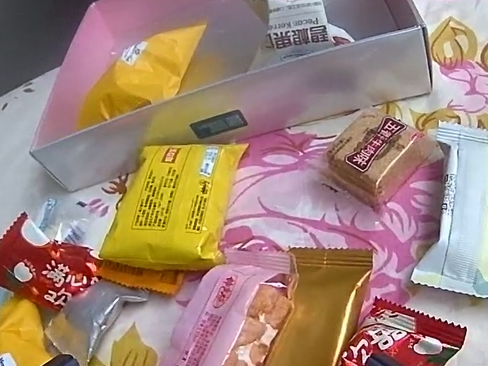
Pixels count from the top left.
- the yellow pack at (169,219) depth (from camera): 9 in
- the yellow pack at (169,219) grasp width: 2 in
